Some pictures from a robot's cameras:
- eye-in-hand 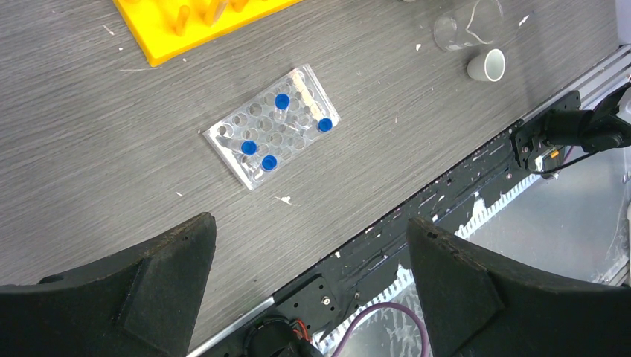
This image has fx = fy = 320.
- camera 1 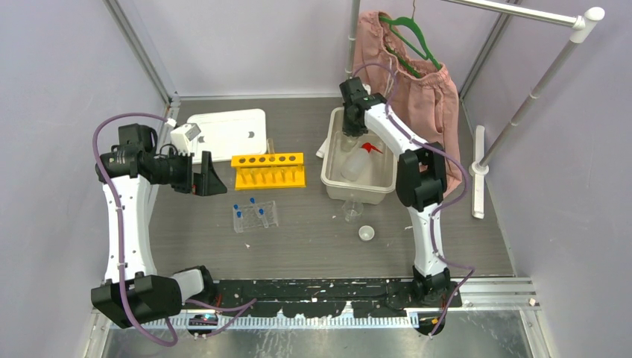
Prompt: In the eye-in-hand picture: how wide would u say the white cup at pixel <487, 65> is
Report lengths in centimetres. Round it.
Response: 5 cm

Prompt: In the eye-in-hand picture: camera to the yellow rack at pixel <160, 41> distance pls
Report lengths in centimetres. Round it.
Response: 30 cm

